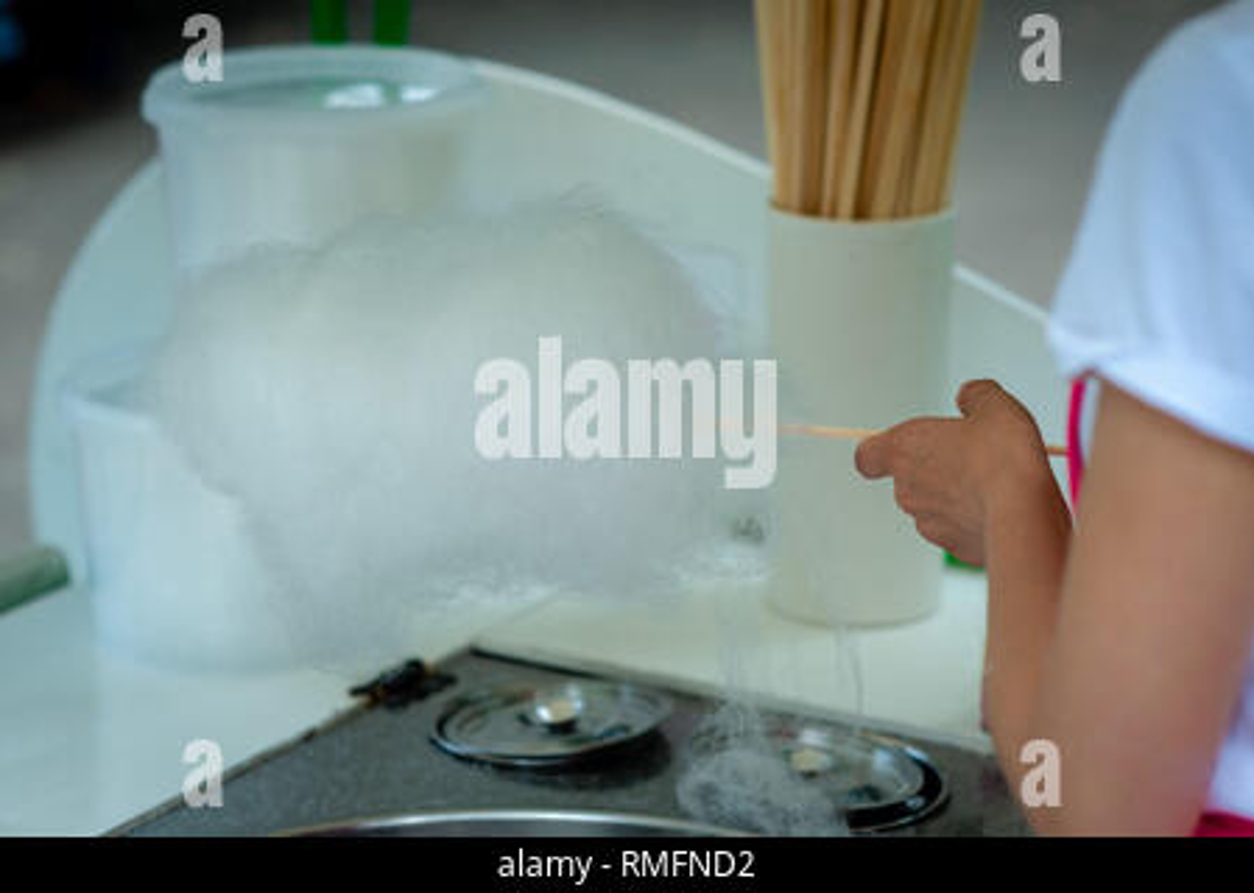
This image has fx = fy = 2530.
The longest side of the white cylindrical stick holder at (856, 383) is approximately 0.24 m.
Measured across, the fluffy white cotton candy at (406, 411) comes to 0.27 m.
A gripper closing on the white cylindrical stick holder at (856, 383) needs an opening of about 0.09 m.
